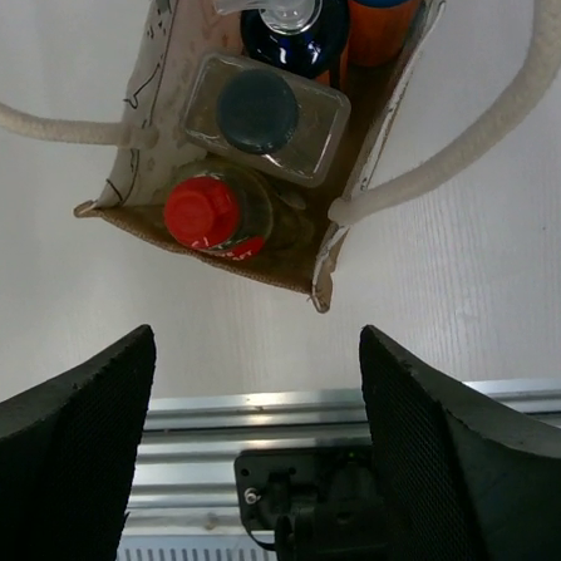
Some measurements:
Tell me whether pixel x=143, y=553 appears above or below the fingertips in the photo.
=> below
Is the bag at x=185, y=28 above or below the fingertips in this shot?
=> above
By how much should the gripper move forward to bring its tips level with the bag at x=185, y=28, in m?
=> approx. 0.193 meters
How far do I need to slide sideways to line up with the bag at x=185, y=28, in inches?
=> left: 1.6 inches
